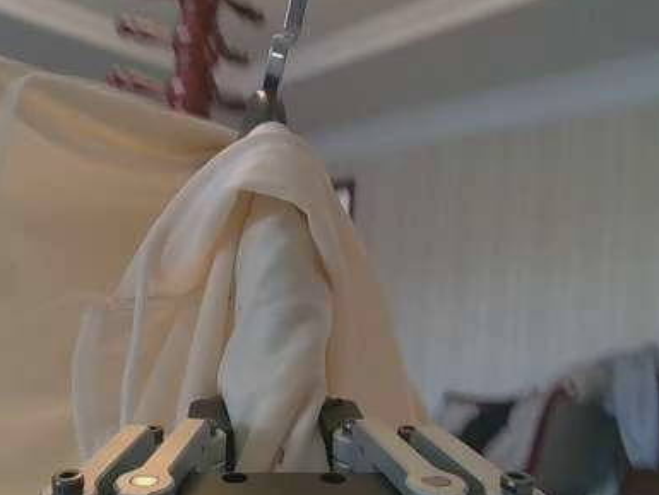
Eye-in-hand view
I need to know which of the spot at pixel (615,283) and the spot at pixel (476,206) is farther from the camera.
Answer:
the spot at pixel (476,206)
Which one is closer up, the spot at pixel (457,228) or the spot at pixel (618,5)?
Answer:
the spot at pixel (618,5)
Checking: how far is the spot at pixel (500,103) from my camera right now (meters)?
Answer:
approx. 4.18m
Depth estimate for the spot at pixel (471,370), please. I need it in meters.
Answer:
approx. 4.16m
